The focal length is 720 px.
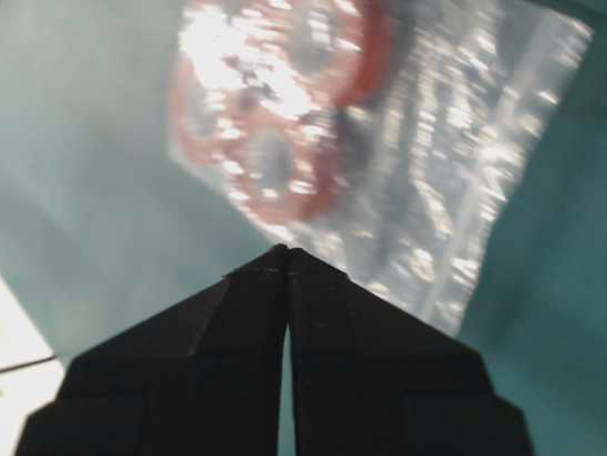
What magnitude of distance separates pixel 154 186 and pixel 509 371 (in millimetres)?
256

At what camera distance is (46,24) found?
535mm

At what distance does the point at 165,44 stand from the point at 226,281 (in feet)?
1.059

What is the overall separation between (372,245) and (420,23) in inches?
3.69

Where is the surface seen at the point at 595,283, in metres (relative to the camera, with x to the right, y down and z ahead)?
(0.097, 0.019, 0.240)

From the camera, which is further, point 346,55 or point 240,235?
point 240,235

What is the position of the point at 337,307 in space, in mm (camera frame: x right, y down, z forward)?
(5, 12, 110)

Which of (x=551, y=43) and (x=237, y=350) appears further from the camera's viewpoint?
(x=551, y=43)

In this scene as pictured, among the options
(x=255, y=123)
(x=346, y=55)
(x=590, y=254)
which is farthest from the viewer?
(x=255, y=123)

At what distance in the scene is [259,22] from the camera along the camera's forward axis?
345 millimetres

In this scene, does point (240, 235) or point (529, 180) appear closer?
point (529, 180)

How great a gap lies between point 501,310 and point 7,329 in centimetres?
240.6

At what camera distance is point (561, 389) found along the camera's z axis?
254 mm

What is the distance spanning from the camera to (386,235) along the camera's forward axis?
12.06 inches

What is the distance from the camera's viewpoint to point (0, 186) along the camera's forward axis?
645 mm

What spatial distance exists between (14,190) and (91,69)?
0.597 ft

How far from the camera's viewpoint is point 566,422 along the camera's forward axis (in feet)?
0.831

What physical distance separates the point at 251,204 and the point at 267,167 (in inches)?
0.92

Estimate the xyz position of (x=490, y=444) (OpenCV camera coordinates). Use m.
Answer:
(0.020, 0.023, 0.077)

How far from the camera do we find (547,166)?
0.249 m

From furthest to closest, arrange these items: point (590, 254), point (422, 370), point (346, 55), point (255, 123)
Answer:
point (255, 123), point (346, 55), point (590, 254), point (422, 370)

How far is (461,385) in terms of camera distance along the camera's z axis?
0.081 metres

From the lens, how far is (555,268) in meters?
0.251
